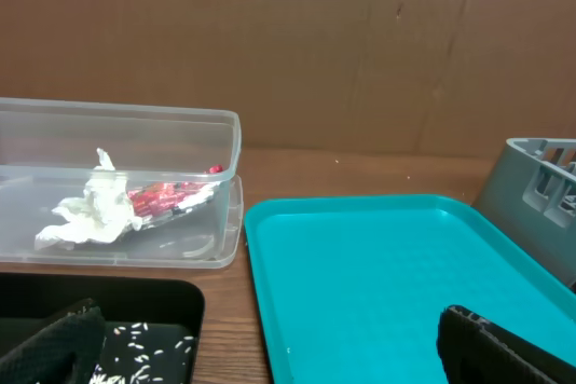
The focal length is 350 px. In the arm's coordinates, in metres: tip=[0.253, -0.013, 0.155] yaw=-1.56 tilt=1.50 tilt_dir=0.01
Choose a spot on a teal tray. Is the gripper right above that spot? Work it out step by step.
Teal tray: at (366, 262)
Spot straight below the gripper: below the picture
Error right in the picture: about 0.114 m
Error up in the picture: about 0.220 m
Picture right, in the arm's axes = (cos(yaw), sin(yaw)) = (cos(-1.56), sin(-1.56)) = (0.011, -1.000)
Picture up, in the arm's axes = (-sin(yaw), cos(yaw)) = (1.000, 0.011)
Move = error right * picture right + error up * picture up = 0.114 * (0.011, -1.000) + 0.220 * (1.000, 0.011) = (0.221, -0.112) m
Target = tip + move = (0.253, -0.013) + (0.221, -0.112) = (0.474, -0.125) m
Length of the move = sqrt(0.221^2 + (-0.112)^2) = 0.248 m
Lined up (within 0.02 m)? 0.248 >= 0.02, so no
